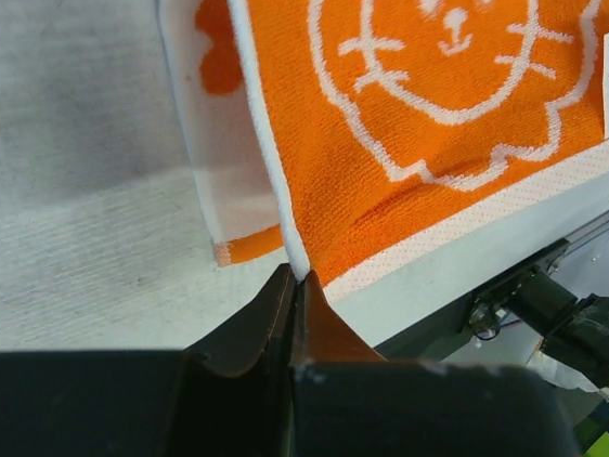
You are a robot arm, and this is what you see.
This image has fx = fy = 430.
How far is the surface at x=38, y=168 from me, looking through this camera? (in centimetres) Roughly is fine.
approximately 14 cm
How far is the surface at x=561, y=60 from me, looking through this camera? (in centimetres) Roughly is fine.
approximately 21 cm
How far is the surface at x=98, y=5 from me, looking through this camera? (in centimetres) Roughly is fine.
approximately 13 cm
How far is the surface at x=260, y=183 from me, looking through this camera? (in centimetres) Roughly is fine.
approximately 20 cm
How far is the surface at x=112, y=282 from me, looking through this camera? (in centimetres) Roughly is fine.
approximately 19 cm
